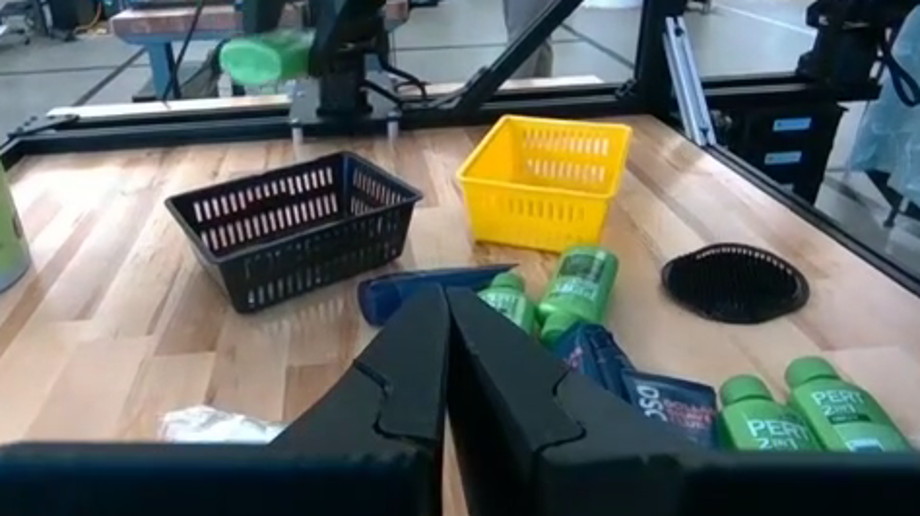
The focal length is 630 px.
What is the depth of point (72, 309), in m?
0.428
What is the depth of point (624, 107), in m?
0.736
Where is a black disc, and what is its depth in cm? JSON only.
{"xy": [732, 282], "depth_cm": 41.6}
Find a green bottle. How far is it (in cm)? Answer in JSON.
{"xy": [841, 412], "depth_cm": 28.2}
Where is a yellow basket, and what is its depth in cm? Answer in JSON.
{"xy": [544, 169], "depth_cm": 57.1}
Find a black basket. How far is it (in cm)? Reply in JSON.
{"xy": [340, 233], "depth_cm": 42.6}
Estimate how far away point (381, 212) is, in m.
0.436
